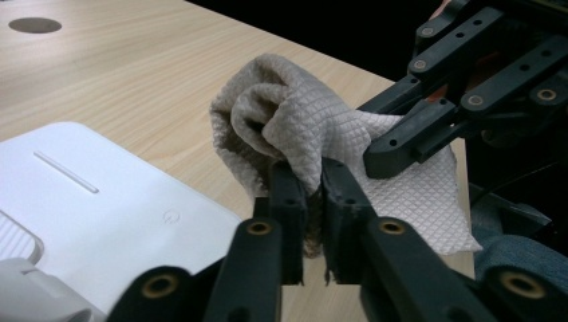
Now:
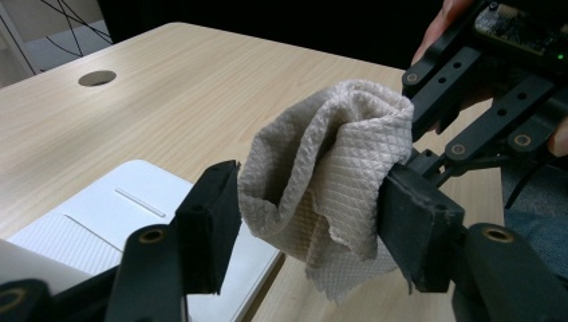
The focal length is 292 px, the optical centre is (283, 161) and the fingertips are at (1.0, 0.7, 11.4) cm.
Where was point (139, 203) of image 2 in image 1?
[66, 172]
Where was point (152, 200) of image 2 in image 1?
[83, 171]
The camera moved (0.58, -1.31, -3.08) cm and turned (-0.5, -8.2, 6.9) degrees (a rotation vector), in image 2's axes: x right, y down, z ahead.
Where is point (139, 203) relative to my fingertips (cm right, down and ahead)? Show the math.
Same point in image 1: (66, 172)
Lens distortion: small
Without the rotation = (66, 172) rotated by (0.5, 8.2, -6.9) degrees = (127, 190)
Parallax in y = 190 - 203 = -13 px
Pixels from centre = 190 - 161 = 29 px
Depth = (focal length * move down - pixels from centre * move ahead) / parallax = (292 * (-1.31) - 29 * (-3.08)) / (-13) = (-382.52 - (-89.32)) / (-13) = -293.2 / (-13) = 22.6 cm
Right of the camera = (x - centre x) * depth / focal length = (139 - 283) * 22.6 / 292 = -11.1 cm
Down from the camera = (y - centre y) * depth / focal length = (203 - 161) * 22.6 / 292 = 3.3 cm
From the fingertips = (right, down, depth) - fingertips = (-11.1, 3.3, 22.6) - (1.0, 0.7, 11.4) = (-12.1, 2.6, 11.2) cm
Between the fingers? no
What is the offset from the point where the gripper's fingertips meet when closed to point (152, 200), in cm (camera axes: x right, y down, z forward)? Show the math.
Same point in image 1: (83, 171)
Lens distortion: small
Without the rotation = (83, 171) rotated by (0.5, 8.2, -6.9) degrees = (141, 187)
Parallax in y = 187 - 200 = -13 px
Pixels from centre = 187 - 161 = 26 px
Depth = (focal length * move down - pixels from centre * move ahead) / parallax = (292 * (-1.31) - 26 * (-3.08)) / (-13) = (-382.52 - (-80.08)) / (-13) = -302.44 / (-13) = 23.3 cm
Right of the camera = (x - centre x) * depth / focal length = (152 - 283) * 23.3 / 292 = -10.5 cm
Down from the camera = (y - centre y) * depth / focal length = (200 - 161) * 23.3 / 292 = 3.1 cm
From the fingertips = (right, down, depth) - fingertips = (-10.5, 3.1, 23.3) - (1.0, 0.7, 11.4) = (-11.5, 2.4, 11.9) cm
Between the fingers? no
